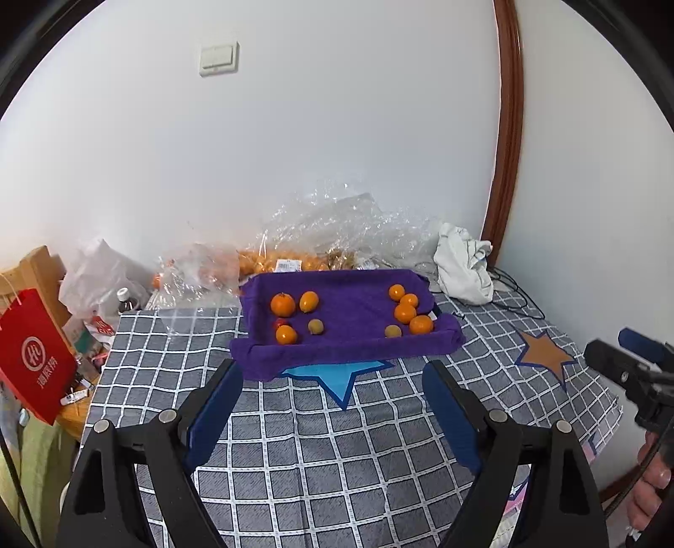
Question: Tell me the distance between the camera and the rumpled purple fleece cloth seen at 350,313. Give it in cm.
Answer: 46.9

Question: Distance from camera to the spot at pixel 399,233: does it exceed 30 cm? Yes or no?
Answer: Yes

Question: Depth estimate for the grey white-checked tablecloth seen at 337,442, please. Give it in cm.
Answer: 26.8

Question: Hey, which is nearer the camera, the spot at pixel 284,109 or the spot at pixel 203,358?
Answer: spot at pixel 203,358

